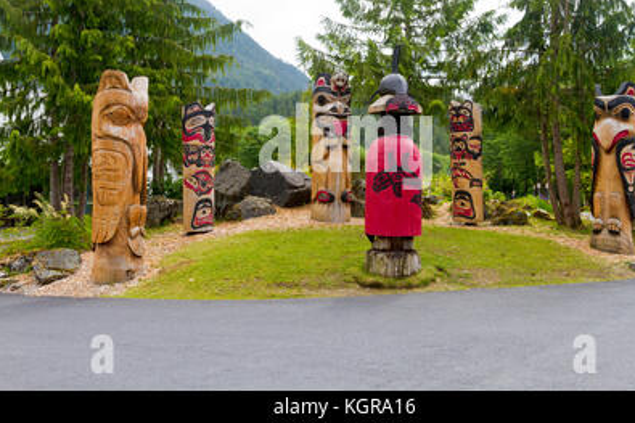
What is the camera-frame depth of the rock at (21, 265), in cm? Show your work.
Edges: (9, 265), (31, 265)
Actual span parallel to the image plane ≈ 35.7 cm
Span in pixels = 31 - 9 = 22 px
Focal length ≈ 470 px
Distance from the camera = focal length × actual span / span in pixels = 470 × 35.7 / 22 = 762.7 cm
